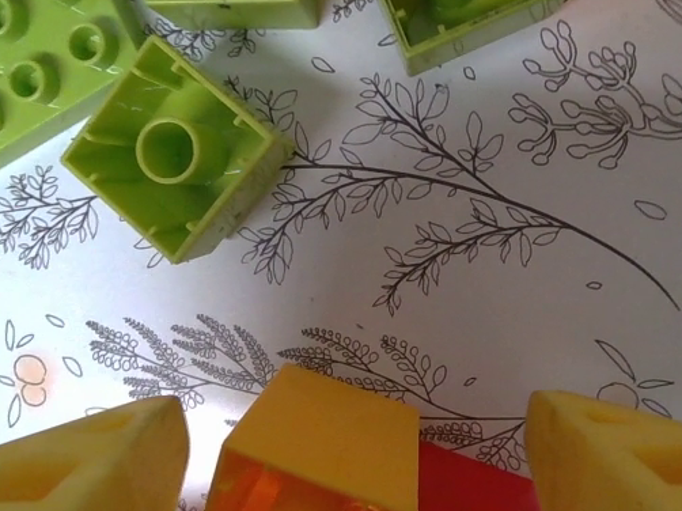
[request] If this photo were mirrored by mistake, on which side of the yellow lego at (317, 466) would the green brick at (3, 79) appear, left or right?
[reply] Right
[request] When shrinking the frame from the right edge only, which survives the crop longest, the green brick at (3, 79) or the red lego at (472, 502)?
[reply] The green brick
[request] To slide the red lego at (472, 502) away from the yellow lego at (317, 466), which way do I push it, left or right, from the camera's view?
[reply] Right
[request] Scanning this photo from top to bottom, which of the yellow lego at (317, 466) or the green brick at (3, 79) do you reach last?
[reply] The yellow lego
[request] Would the yellow lego at (317, 466) lead if the green brick at (3, 79) and the yellow lego at (317, 466) got reeled in toward the camera together?
[reply] Yes
